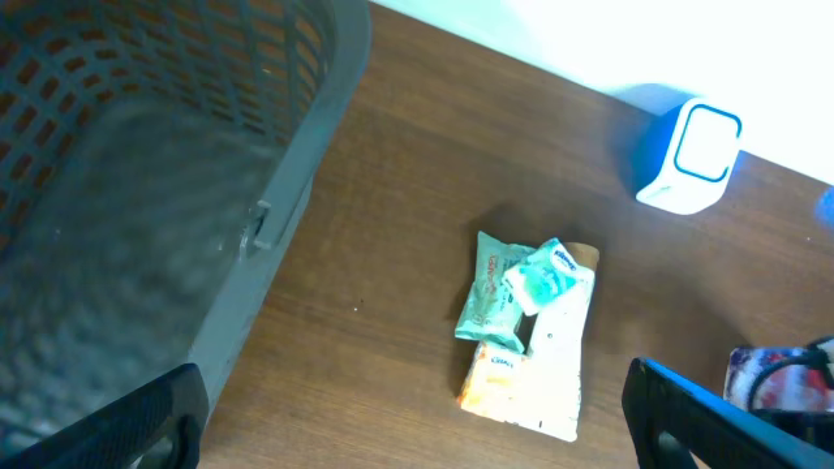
To reach the basket at (175, 98), the packet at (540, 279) would have to move horizontally in the image, toward the left.
Toward the basket at (175, 98), the packet must move in the image in this vertical direction: up.
